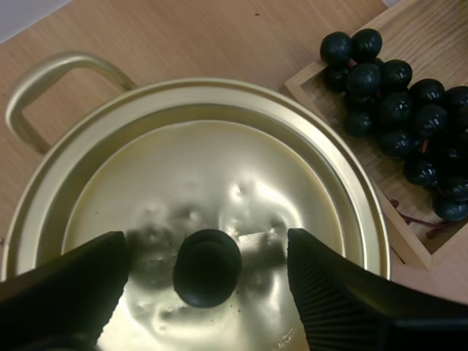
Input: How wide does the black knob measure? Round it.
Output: 2 centimeters
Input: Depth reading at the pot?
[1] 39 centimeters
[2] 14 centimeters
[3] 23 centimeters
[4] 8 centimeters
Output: 2
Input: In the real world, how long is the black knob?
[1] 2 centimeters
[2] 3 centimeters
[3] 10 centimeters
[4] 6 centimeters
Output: 2
